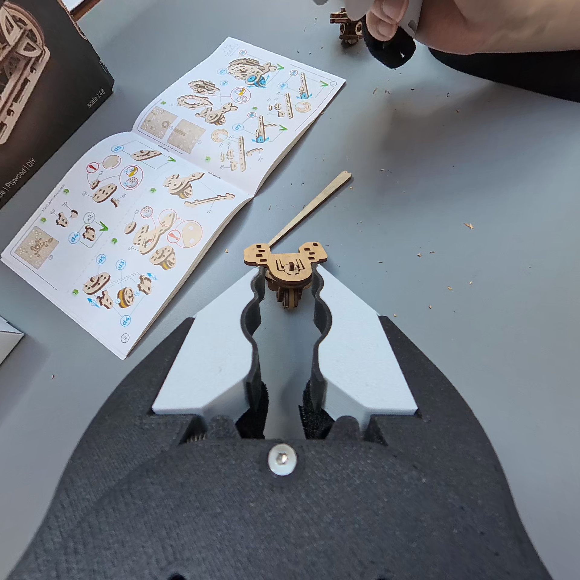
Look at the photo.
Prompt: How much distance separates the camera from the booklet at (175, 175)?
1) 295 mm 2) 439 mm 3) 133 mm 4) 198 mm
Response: 4)

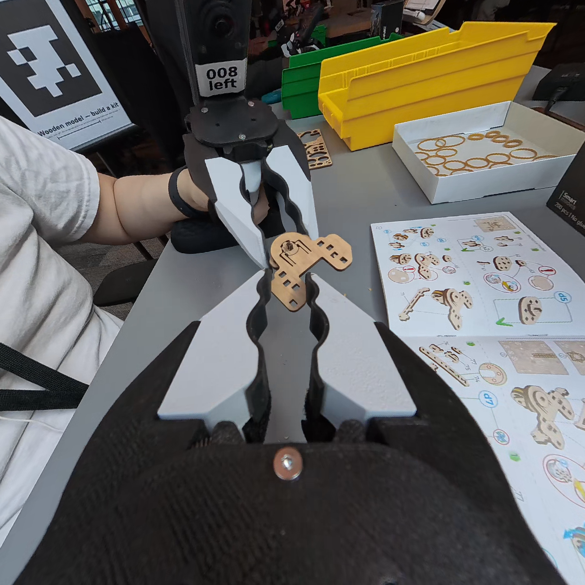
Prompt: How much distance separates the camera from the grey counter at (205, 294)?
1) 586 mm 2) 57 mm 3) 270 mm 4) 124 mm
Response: 3)

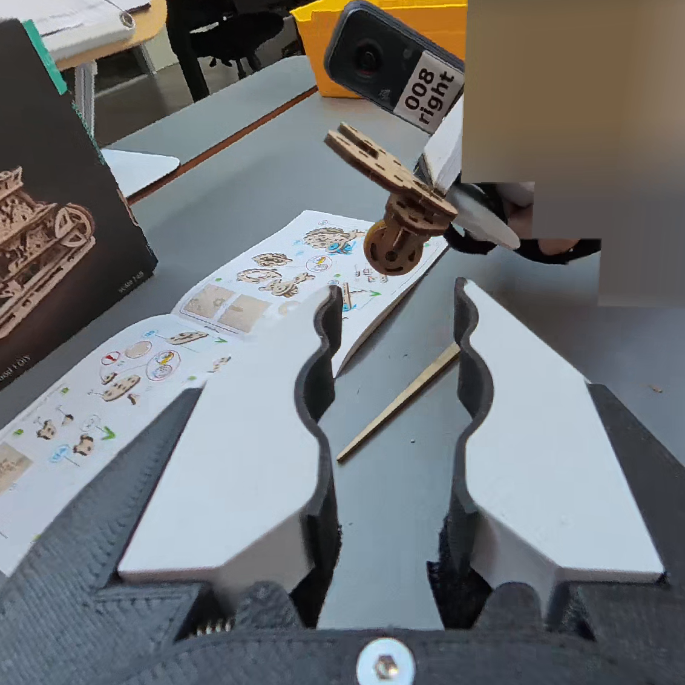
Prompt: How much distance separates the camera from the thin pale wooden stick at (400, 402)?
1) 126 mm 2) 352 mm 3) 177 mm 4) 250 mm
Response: 4)

